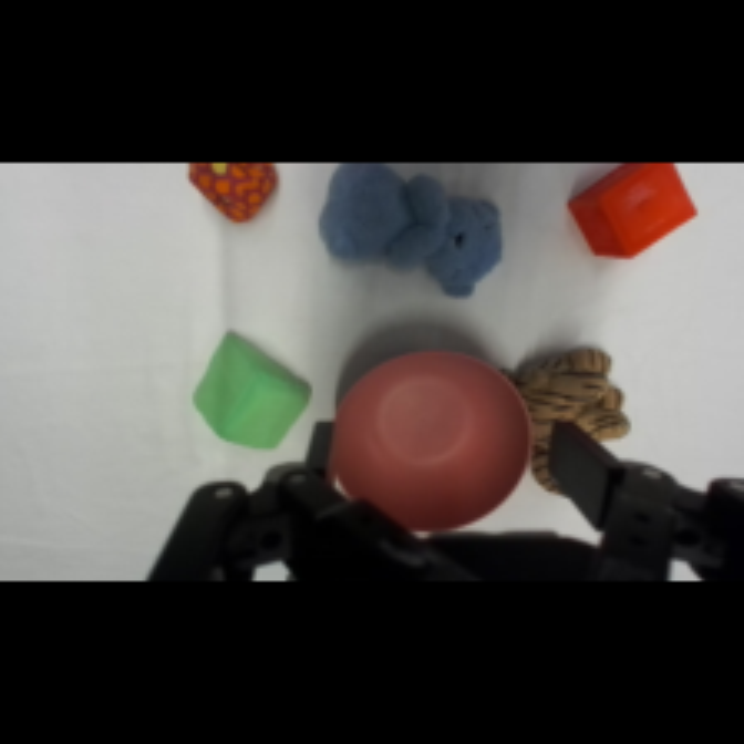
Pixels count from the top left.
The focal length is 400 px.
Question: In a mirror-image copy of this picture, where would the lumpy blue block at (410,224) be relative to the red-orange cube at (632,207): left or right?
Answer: right

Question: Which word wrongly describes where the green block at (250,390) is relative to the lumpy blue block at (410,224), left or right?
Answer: right

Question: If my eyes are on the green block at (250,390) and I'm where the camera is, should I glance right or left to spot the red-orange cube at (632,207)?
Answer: right

